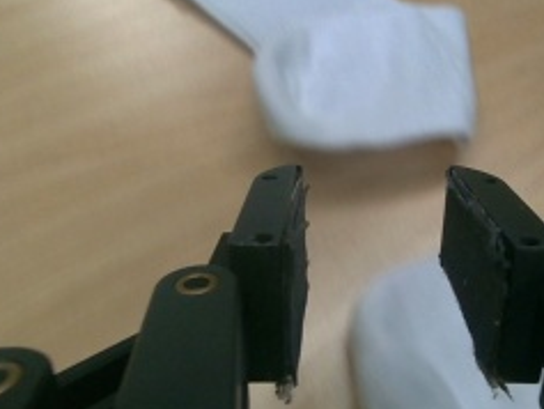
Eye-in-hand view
Q1. How far does the camera sit from point <508, 320>?
Options: 3.0 inches | 4.6 inches
A1. 3.0 inches

Q2. In this picture, how far from the camera is point <223, 136>?
Options: 11.8 inches | 5.4 inches | 8.0 inches | 3.6 inches
A2. 8.0 inches

Q3. How do point <14, 90> and point <412, 334> compare, which is closer to the camera?
Options: point <14, 90> | point <412, 334>
A3. point <412, 334>

Q4. What's the depth to point <159, 56>?
Options: 9.0 inches | 16.0 inches
A4. 9.0 inches

Q5. Between point <115, 109> and point <14, 90>, what's the distance?
Options: 0.8 inches | 0.4 inches | 1.7 inches
A5. 1.7 inches

Q6. Camera distance of point <386, 127>?
Options: 4.1 inches | 7.4 inches
A6. 7.4 inches

